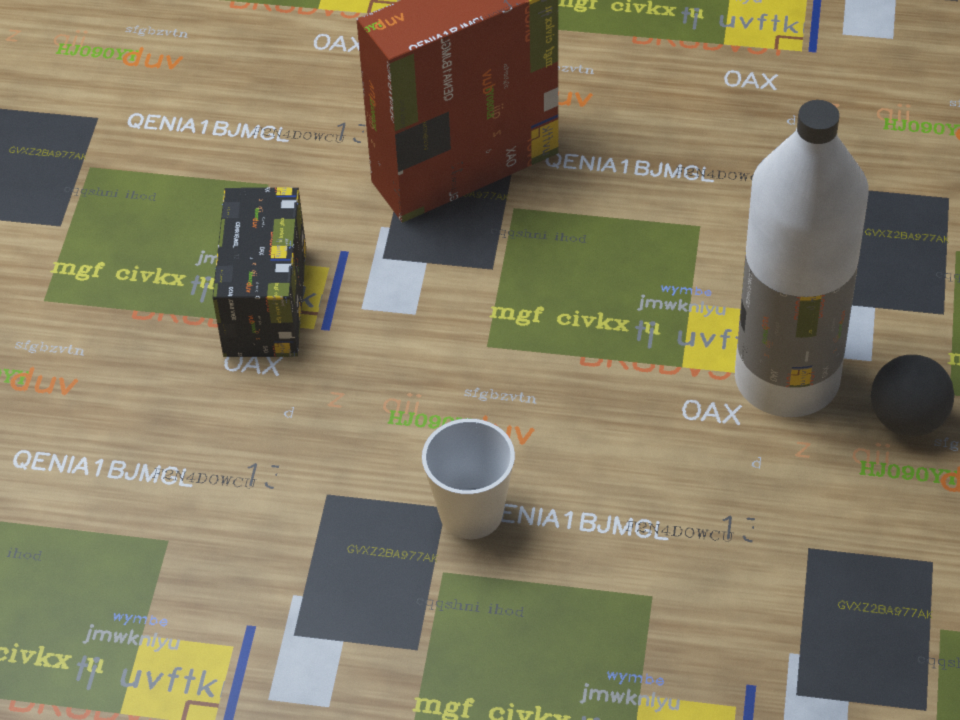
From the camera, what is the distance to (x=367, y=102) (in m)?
2.051

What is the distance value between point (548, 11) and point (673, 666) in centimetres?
56.8

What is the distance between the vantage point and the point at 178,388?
2.000 meters

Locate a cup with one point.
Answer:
[469, 468]

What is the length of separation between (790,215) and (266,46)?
0.666 m

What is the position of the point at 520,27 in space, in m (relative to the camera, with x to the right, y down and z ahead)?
(0.034, -0.280, 2.007)

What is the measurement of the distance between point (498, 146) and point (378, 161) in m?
0.107

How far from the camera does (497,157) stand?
2.113 meters

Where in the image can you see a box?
(457, 95)

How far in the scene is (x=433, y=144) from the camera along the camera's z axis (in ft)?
6.741

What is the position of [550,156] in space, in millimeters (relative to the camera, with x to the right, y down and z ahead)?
(64, -184, 2151)

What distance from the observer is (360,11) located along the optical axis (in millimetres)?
2277

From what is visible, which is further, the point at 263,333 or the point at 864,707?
the point at 263,333

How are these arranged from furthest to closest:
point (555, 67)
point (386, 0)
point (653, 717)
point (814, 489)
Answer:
point (386, 0) → point (555, 67) → point (814, 489) → point (653, 717)

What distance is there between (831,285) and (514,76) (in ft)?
1.211

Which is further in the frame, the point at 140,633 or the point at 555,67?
the point at 555,67

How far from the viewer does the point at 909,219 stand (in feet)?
6.873

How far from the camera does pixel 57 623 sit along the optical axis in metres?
1.860

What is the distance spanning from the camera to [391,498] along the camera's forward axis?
1.925 m
